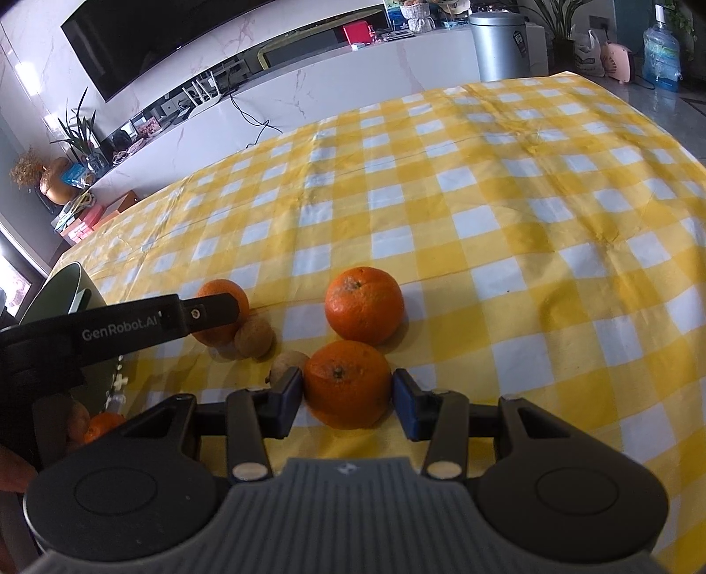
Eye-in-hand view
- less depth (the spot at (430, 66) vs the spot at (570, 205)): The spot at (570, 205).
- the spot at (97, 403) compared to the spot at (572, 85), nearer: The spot at (97, 403).
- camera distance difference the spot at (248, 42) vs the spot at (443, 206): 106.9 cm.
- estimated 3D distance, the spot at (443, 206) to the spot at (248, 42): 177.5 cm.
